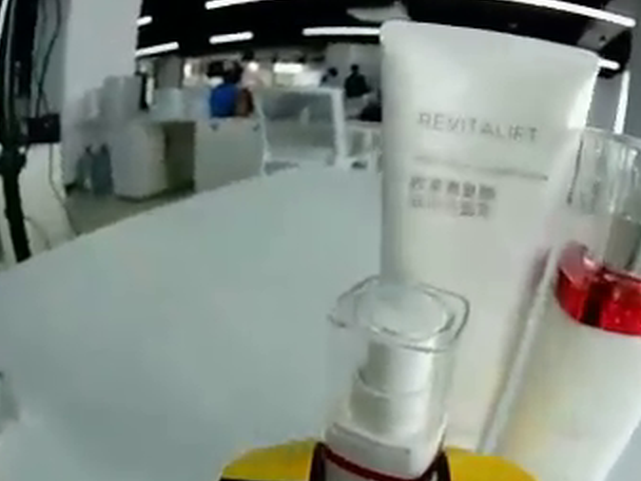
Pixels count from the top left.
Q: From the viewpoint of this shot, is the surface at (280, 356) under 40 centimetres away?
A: Yes
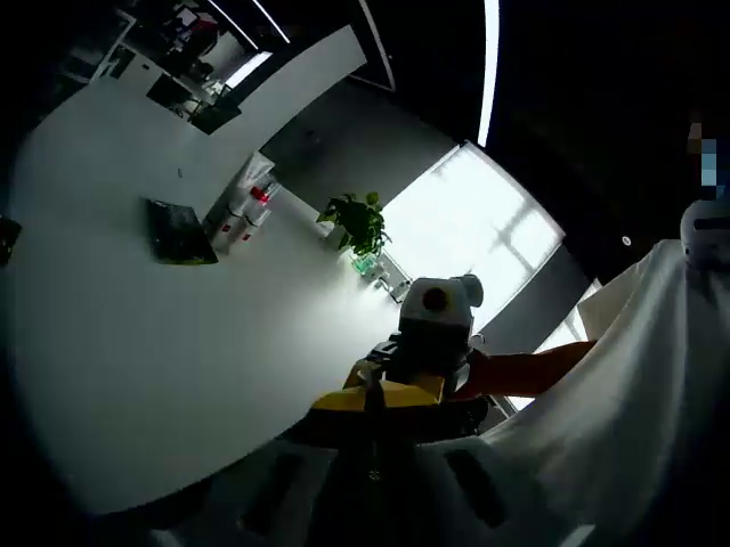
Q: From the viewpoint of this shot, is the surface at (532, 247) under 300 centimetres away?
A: Yes
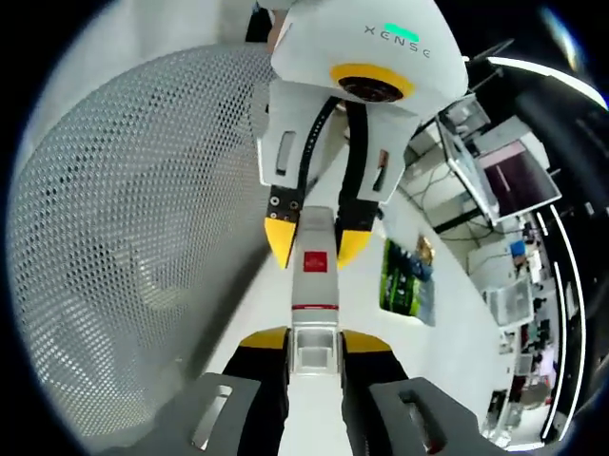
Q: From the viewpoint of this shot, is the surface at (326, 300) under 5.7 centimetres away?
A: No
